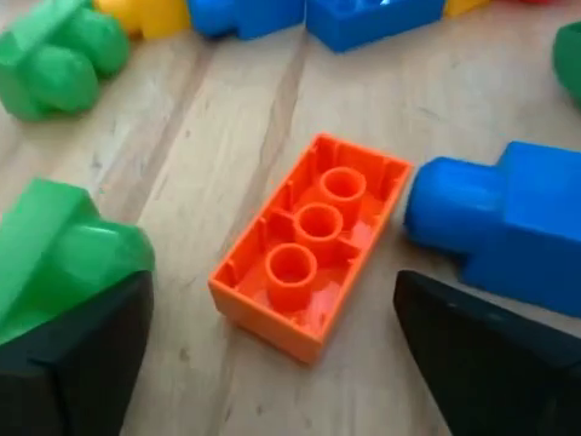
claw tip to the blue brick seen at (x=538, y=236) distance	6.5 centimetres
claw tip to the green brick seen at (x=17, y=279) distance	6.6 centimetres
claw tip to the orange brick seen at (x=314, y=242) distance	1.7 centimetres
